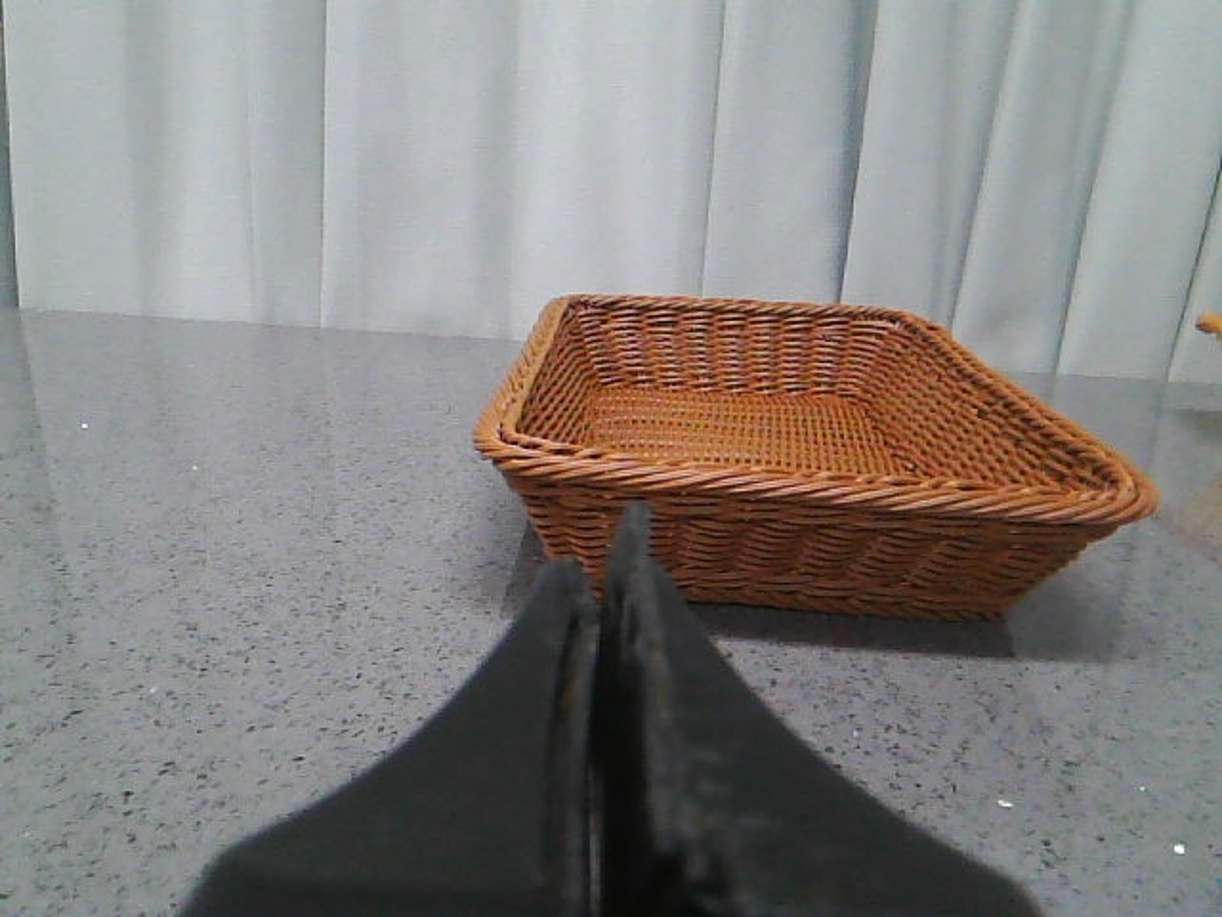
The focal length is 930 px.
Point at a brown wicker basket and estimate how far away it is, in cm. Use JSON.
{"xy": [802, 505], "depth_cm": 31.3}
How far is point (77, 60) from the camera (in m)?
0.735
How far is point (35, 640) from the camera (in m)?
0.317
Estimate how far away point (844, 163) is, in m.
0.755
